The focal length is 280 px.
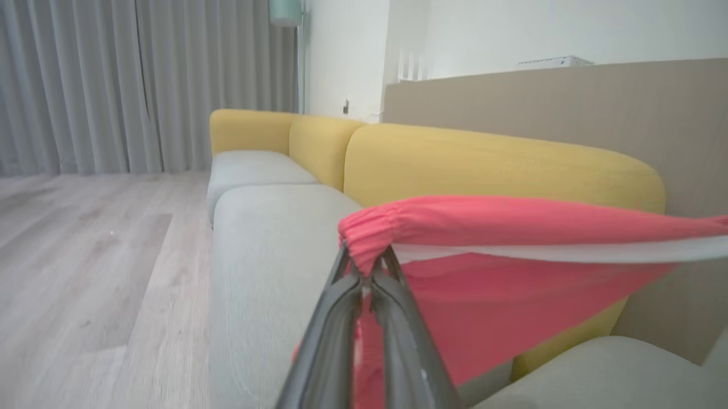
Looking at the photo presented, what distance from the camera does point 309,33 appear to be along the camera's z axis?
8.929 ft

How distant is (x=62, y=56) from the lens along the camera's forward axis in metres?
2.193

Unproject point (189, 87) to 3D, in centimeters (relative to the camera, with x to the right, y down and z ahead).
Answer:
(-175.6, -130.3, 273.1)

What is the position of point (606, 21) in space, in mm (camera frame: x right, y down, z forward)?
(804, -653, 871)

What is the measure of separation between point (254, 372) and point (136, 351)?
67.4 centimetres

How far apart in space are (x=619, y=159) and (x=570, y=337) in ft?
1.221

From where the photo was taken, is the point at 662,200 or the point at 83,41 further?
the point at 83,41

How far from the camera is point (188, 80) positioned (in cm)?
271.3

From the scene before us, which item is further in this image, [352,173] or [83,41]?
[83,41]

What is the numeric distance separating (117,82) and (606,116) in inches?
140.61

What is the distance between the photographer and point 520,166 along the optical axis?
619 mm

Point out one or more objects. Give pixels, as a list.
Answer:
- garment (494,296)

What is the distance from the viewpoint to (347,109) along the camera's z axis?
2049 millimetres

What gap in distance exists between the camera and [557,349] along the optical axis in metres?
0.567

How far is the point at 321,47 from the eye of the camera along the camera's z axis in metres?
2.440

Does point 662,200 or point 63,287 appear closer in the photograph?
point 662,200

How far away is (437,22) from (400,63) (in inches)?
11.96

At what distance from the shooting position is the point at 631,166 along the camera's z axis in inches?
20.29
